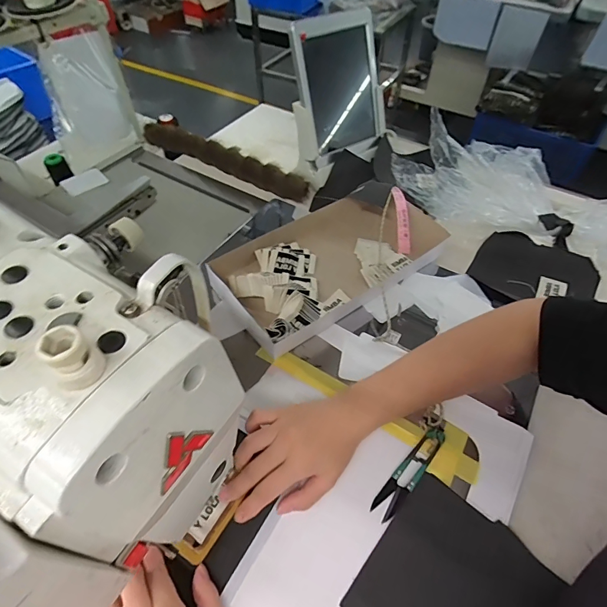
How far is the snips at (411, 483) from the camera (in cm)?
39.2
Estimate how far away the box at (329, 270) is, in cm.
55.7
